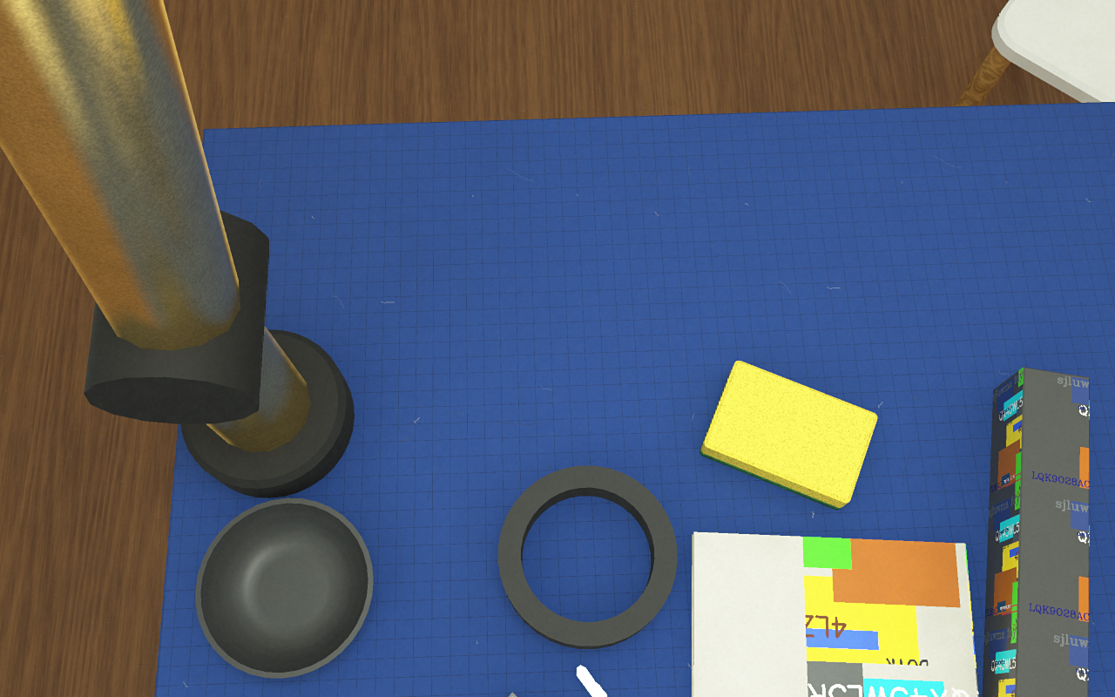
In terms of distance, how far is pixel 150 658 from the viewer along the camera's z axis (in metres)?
1.48

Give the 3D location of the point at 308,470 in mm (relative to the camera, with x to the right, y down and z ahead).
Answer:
(-143, 71, 613)

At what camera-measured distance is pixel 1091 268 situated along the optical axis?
690 mm

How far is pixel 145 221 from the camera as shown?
13.46 inches

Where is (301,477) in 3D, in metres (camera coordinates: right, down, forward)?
(-0.147, 0.074, 0.614)

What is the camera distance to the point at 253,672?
582 millimetres

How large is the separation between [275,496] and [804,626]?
0.32 m

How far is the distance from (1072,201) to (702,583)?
36.0 centimetres

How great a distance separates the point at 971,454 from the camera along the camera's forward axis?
0.65 metres

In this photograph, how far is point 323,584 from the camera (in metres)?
0.62

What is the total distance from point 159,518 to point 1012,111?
4.171ft

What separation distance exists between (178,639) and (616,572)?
25.6cm

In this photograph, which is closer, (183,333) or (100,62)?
(100,62)

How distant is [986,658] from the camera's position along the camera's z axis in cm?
60.4

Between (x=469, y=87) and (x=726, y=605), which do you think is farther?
(x=469, y=87)

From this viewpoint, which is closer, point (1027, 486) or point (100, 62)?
point (100, 62)

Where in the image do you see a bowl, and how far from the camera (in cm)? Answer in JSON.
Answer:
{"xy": [284, 588], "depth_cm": 61.7}

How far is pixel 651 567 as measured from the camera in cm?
62.0

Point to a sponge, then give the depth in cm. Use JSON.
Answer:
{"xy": [789, 436], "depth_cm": 62.7}
